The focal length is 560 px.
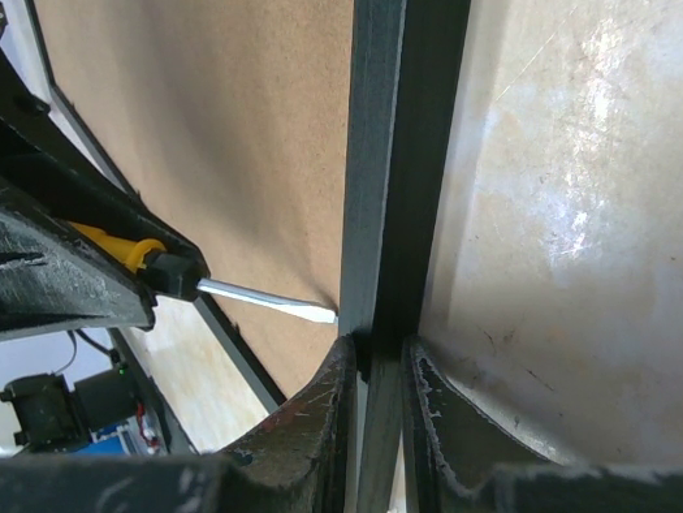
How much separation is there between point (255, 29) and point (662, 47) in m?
0.121

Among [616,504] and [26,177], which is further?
[26,177]

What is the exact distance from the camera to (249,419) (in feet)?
1.071

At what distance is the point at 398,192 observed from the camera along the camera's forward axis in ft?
0.395

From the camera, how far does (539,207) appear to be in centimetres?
9.9

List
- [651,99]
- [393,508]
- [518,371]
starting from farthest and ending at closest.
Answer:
[393,508] > [518,371] > [651,99]

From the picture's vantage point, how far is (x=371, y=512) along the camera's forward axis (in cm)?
18.2

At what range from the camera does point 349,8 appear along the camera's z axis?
125mm

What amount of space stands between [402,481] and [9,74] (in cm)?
18.8

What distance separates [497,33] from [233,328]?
206 millimetres

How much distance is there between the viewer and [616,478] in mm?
31

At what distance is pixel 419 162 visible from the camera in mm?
117

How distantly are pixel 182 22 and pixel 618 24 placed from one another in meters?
0.176

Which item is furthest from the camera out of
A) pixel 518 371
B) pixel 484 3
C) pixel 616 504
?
pixel 518 371

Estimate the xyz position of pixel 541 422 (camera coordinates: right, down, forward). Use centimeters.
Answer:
(4.3, 3.5, 11.5)

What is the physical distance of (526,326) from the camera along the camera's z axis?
11.1 cm

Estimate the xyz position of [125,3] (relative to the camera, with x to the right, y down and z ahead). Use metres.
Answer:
(-0.097, -0.115, 0.269)

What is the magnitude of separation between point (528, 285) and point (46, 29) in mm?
499

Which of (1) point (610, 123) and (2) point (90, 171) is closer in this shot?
(1) point (610, 123)

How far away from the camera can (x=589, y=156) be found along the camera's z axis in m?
0.087

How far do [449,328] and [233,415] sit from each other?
25.6 cm

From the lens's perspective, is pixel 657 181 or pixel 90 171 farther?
pixel 90 171

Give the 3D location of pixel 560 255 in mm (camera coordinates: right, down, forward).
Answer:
(40, 0, 98)
